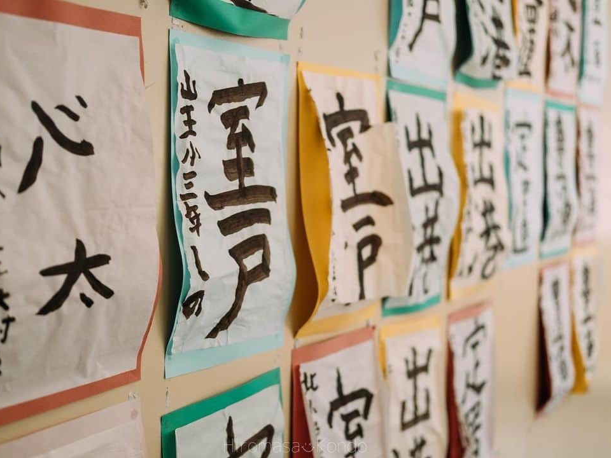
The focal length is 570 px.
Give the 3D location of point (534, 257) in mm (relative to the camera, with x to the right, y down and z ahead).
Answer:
(696, 86, 1761)

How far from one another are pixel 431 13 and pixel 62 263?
0.90 metres

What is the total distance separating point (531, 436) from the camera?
6.23 feet

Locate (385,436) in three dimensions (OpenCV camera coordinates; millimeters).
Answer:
(156, 405, 1122)

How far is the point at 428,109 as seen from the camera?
4.01 ft

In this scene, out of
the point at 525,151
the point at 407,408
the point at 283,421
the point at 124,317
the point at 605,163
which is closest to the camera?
the point at 124,317

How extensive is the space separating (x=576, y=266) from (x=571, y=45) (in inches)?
29.3

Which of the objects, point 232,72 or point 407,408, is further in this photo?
point 407,408

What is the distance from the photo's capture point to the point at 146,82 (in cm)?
72

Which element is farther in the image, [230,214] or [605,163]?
[605,163]

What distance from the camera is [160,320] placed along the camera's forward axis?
0.76m

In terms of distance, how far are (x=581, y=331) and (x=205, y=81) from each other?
1.81 metres

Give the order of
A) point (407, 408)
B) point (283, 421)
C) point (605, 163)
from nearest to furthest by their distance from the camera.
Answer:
point (283, 421), point (407, 408), point (605, 163)

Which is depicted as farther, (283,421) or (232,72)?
(283,421)

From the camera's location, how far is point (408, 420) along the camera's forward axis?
4.01ft

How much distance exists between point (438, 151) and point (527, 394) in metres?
1.02

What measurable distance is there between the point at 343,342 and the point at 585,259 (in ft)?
4.60

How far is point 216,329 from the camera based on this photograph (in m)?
0.81

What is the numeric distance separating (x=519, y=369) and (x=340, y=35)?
1.23 metres

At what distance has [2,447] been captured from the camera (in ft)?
1.99

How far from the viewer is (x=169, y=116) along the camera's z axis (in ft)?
2.45

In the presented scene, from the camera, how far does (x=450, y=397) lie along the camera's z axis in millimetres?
1385

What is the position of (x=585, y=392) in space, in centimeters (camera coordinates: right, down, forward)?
(102, 60, 211)
